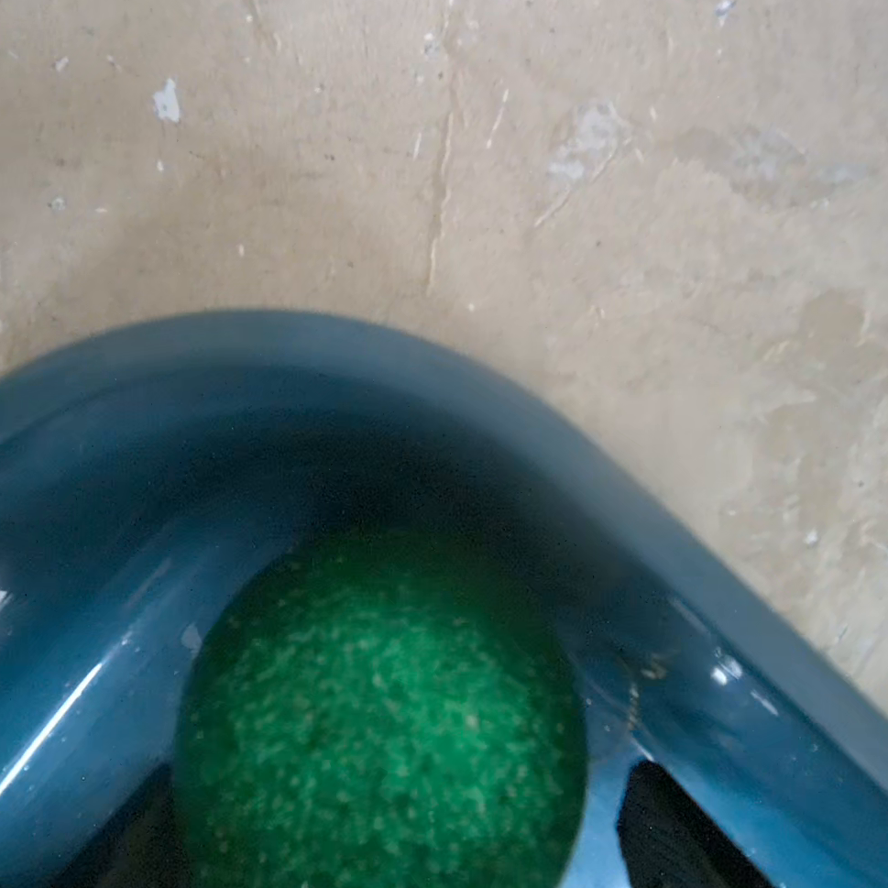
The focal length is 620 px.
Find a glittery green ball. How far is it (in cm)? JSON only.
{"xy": [382, 740], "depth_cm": 8.2}
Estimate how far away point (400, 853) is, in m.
0.08
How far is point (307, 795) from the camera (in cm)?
8.1
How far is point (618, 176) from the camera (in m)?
0.13
